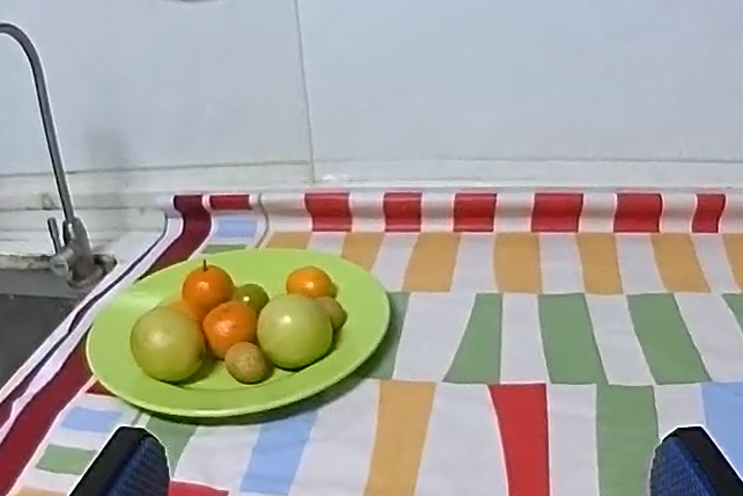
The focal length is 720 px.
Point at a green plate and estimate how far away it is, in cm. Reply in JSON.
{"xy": [215, 396], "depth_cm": 42.3}
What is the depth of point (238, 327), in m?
0.466
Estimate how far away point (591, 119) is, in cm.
62.2
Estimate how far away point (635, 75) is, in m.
0.598
